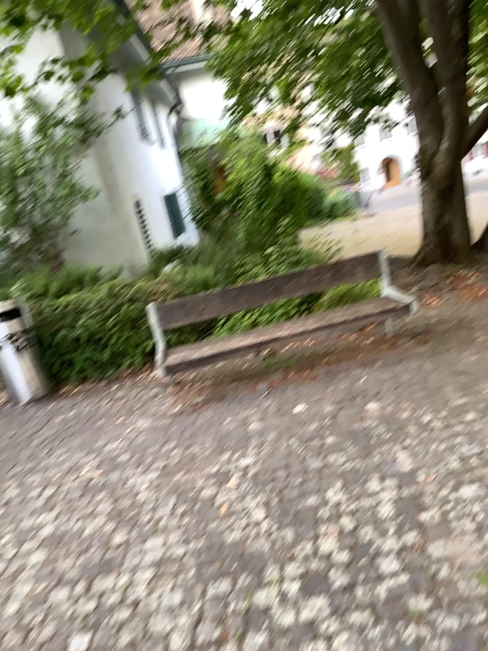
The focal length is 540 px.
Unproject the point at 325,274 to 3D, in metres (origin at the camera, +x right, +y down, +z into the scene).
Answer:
(0.68, -0.42, 4.60)

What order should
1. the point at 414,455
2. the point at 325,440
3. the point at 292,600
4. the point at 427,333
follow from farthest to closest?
1. the point at 427,333
2. the point at 325,440
3. the point at 414,455
4. the point at 292,600

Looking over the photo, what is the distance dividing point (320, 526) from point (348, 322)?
81.8 inches

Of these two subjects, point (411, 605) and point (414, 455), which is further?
point (414, 455)

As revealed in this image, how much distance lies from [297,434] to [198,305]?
1.59 m

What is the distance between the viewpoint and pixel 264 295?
14.6 feet

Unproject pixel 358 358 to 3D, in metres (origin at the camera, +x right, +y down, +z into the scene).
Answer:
(0.92, 0.28, 4.39)

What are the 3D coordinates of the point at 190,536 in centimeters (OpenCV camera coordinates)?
(-25, 97, 246)

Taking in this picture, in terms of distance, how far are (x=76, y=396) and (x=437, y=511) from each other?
11.4 feet

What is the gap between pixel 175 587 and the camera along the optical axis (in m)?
2.16

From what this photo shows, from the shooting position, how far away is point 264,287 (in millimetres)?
4504

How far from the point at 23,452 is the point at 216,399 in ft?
4.62

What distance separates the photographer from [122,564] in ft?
7.77

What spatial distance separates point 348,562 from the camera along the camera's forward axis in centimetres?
211

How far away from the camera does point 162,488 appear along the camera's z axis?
2.94 meters

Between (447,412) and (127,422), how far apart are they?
7.32ft

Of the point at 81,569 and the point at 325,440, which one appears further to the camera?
the point at 325,440

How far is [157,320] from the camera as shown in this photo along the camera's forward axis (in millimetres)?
4340

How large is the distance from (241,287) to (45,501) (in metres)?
2.22

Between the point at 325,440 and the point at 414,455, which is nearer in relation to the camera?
the point at 414,455

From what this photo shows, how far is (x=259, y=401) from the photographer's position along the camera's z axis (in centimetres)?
387

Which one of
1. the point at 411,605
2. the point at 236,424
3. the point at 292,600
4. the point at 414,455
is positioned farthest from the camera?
the point at 236,424

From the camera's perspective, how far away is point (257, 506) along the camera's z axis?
2.59 metres
